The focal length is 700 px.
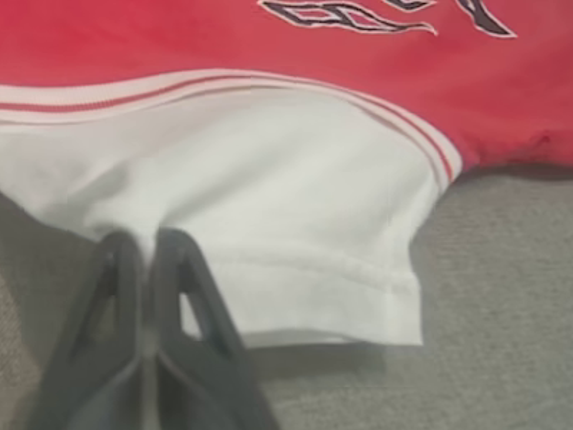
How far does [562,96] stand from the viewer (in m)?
0.32

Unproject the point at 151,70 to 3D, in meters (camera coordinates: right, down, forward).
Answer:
(-0.038, -0.041, 0.195)

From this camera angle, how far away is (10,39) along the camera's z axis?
189mm

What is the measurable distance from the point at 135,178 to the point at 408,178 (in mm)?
79

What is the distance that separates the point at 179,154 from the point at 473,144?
0.411 feet

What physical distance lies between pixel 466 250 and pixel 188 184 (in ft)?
0.36

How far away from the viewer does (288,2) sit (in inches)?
10.74

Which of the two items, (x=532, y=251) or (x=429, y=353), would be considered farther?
(x=532, y=251)

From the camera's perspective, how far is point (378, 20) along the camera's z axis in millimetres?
292

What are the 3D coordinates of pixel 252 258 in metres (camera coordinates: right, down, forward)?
(-0.007, 0.009, 0.147)

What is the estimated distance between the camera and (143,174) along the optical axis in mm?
145

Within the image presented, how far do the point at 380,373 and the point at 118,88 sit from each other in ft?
0.33

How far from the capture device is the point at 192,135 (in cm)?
15.9

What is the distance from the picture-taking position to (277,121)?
172 mm

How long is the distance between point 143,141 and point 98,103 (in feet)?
0.08

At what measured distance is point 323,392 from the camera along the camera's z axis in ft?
0.56

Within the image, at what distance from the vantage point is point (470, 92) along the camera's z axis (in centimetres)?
27.9

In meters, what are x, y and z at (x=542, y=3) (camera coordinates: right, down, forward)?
(0.130, -0.110, 0.389)

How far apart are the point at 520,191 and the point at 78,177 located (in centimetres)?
16.8
